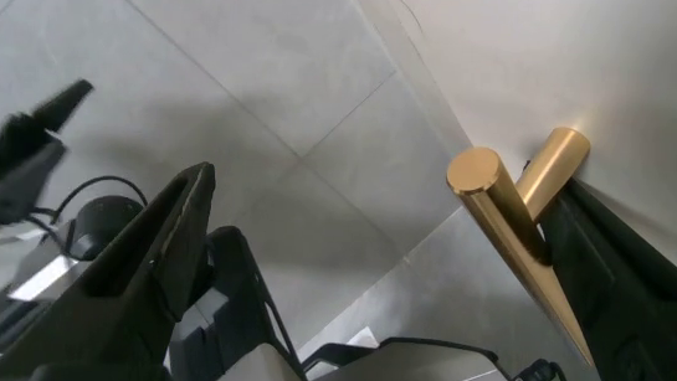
Depth-wise, which is further back, the surface at (227, 217) or the surface at (263, 96)?
A. the surface at (263, 96) B. the surface at (227, 217)
B. the surface at (227, 217)

Is it the case that the surface at (394, 250) is closer to the camera than the surface at (273, 148)?
A. No B. Yes
A. No

Let me check the distance from the surface at (227, 217) to the surface at (106, 155).
A. 0.316 meters B. 0.212 meters C. 0.471 meters
B. 0.212 meters

Depth reading at the surface at (418, 139)?
A. 2.756 meters B. 1.771 meters C. 1.138 meters D. 0.731 meters
D. 0.731 meters

Say the depth of the surface at (106, 155).
A. 0.574 meters B. 0.274 meters
A. 0.574 meters

